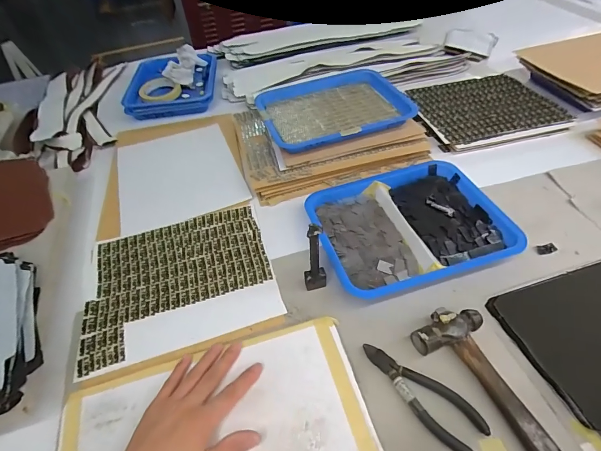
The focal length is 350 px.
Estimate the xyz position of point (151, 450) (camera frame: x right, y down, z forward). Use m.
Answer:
(-0.146, 0.220, 0.332)

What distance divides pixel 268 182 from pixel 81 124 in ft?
1.647

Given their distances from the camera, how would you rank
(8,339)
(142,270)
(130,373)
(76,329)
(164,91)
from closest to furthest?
(8,339) < (130,373) < (76,329) < (142,270) < (164,91)

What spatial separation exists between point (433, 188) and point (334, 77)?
13.99 inches

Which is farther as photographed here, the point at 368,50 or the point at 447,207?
the point at 368,50

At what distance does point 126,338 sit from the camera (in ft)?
1.515

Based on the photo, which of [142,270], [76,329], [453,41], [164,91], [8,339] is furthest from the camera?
[453,41]

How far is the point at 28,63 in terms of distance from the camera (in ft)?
3.777

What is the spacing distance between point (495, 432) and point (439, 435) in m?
0.058

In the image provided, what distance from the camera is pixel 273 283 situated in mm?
513

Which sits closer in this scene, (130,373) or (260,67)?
(130,373)

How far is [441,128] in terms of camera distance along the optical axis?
702mm

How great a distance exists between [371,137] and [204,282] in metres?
0.393

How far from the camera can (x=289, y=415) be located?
15.25 inches

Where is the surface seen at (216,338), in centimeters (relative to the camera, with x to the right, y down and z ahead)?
(-11.2, 14.9, 45.3)

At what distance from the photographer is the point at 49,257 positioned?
49.2cm

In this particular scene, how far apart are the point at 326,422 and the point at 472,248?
12.64 inches

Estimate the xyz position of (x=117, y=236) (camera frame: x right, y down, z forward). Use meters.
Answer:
(-0.315, 0.020, 0.580)

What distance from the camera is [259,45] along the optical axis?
989 millimetres

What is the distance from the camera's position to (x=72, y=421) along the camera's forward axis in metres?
0.387

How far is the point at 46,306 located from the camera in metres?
0.444

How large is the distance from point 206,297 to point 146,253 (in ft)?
0.461

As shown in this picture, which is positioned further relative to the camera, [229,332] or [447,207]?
[447,207]
